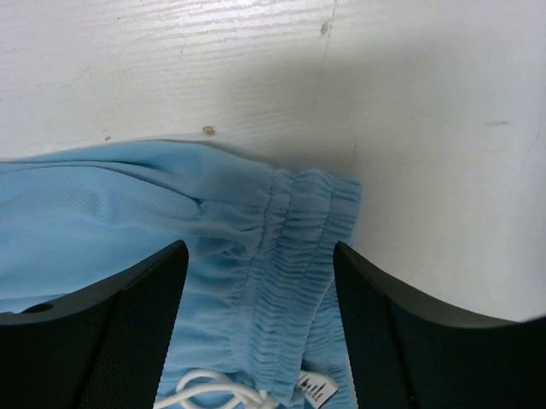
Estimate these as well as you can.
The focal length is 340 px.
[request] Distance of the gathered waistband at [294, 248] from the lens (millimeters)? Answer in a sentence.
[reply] The estimated depth of the gathered waistband at [294, 248] from the camera is 179 millimeters.
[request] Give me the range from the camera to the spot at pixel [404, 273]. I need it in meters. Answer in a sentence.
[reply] Seen from the camera, the spot at pixel [404, 273] lies at a depth of 0.205 meters.
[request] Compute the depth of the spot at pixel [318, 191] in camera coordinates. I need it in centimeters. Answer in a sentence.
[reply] The spot at pixel [318, 191] appears at a camera distance of 16.9 centimeters.
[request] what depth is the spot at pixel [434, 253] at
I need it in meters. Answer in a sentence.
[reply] The spot at pixel [434, 253] appears at a camera distance of 0.198 meters.
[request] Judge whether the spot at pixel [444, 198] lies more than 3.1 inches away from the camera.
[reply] yes
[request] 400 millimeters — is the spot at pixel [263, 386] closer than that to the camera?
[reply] yes
